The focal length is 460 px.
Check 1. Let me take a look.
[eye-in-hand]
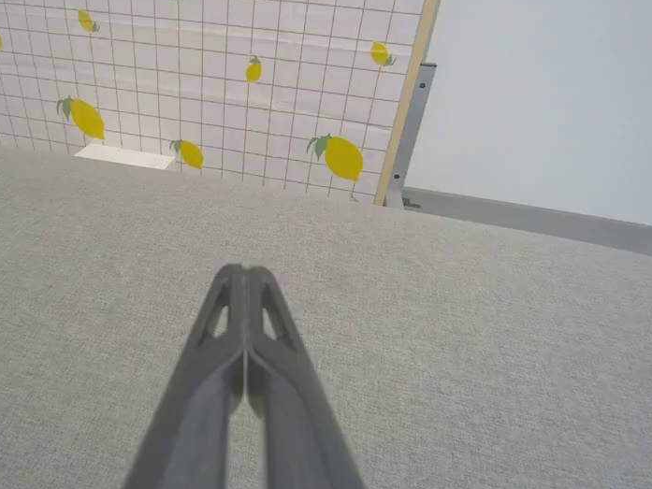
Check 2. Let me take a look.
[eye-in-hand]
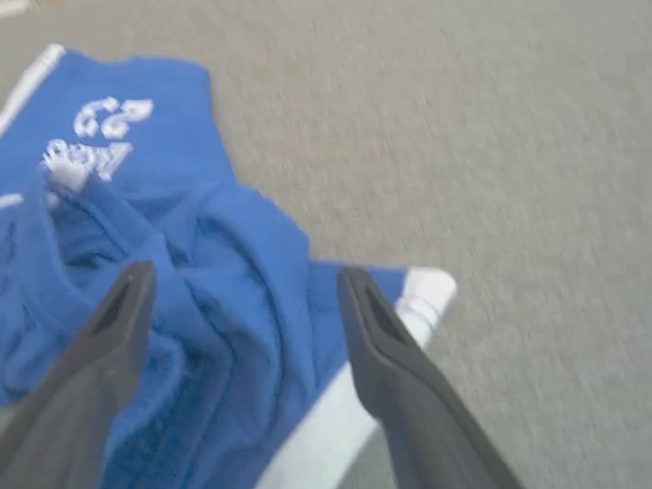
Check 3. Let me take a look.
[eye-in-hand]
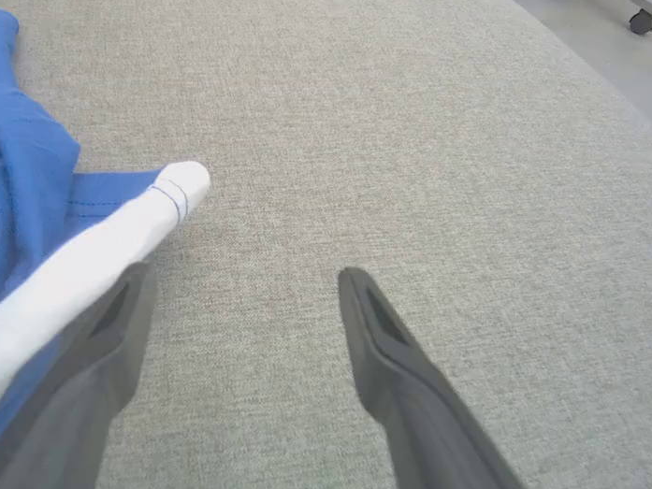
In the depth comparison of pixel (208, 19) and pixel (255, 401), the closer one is pixel (255, 401).
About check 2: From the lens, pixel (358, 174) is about 22.3 cm away.
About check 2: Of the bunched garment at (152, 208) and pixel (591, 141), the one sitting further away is pixel (591, 141).
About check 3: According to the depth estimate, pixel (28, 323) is 9.2 cm from the camera.
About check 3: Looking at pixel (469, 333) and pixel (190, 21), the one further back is pixel (190, 21).
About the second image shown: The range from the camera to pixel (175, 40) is 28.7 cm.
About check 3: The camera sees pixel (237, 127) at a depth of 20.8 cm.
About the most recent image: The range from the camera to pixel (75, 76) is 20.8 cm.
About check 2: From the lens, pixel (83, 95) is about 24.7 cm away.
